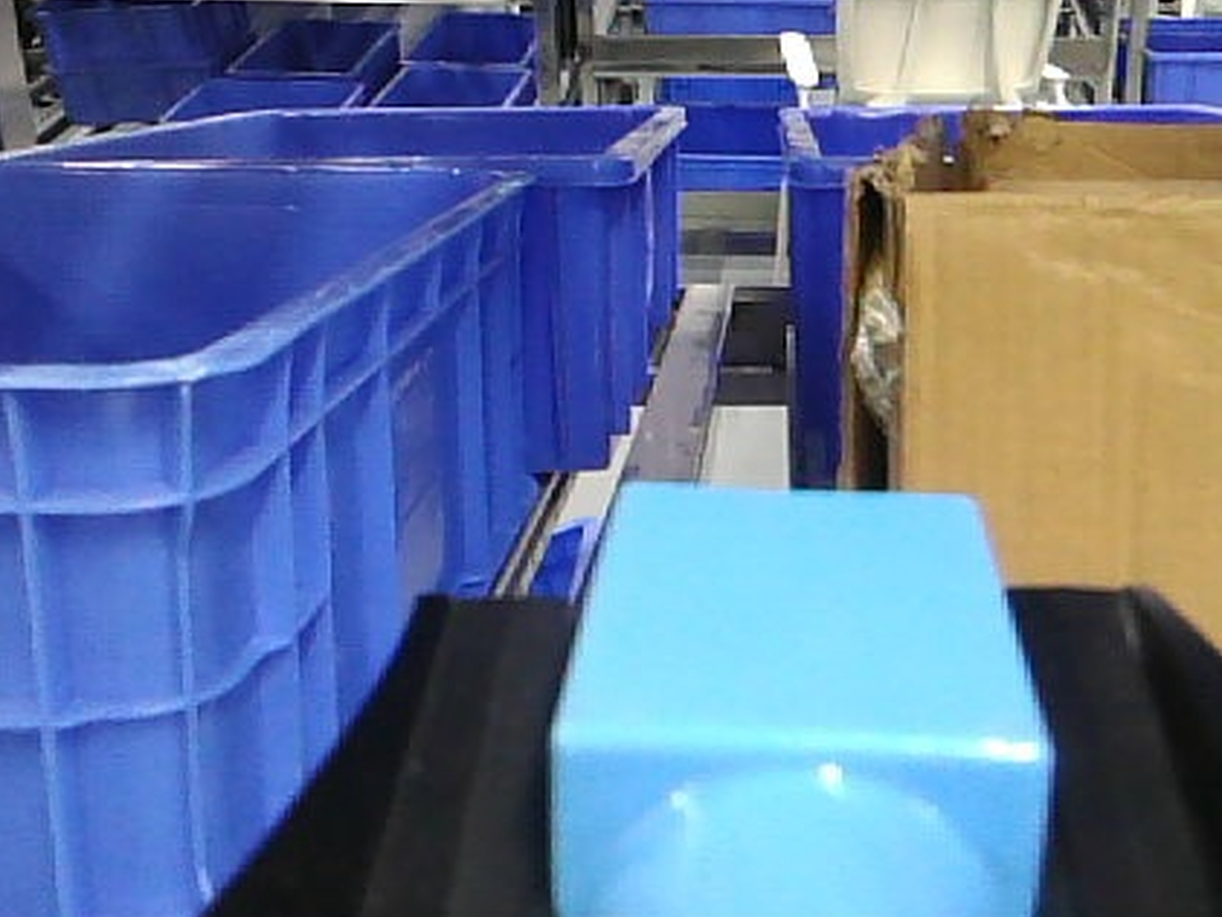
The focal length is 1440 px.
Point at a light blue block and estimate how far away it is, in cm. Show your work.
Pixel: (802, 782)
Opposite edges: (552, 767), (1049, 767)
Apparent size = 1049 − 552 = 497 px
Real size ≈ 2.9 cm
Depth = focal length × real size ÷ apparent size = 1440 × 2.9 ÷ 497 = 8.4 cm
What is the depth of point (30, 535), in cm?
30.4
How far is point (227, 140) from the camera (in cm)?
104.7
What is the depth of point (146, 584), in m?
0.317
